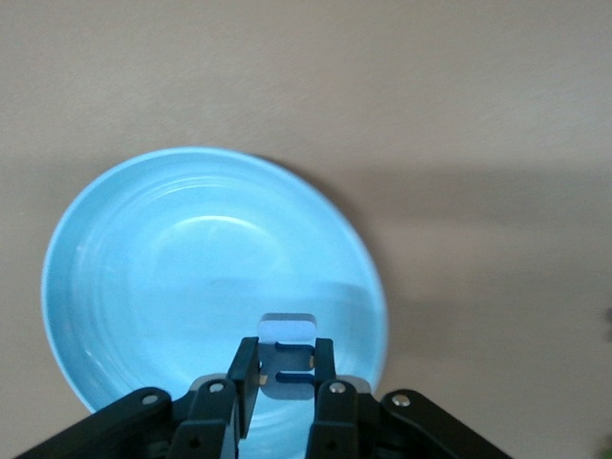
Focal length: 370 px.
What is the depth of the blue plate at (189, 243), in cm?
21.3
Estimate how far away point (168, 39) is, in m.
0.20
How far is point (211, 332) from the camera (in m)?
0.23
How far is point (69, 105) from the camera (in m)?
0.22
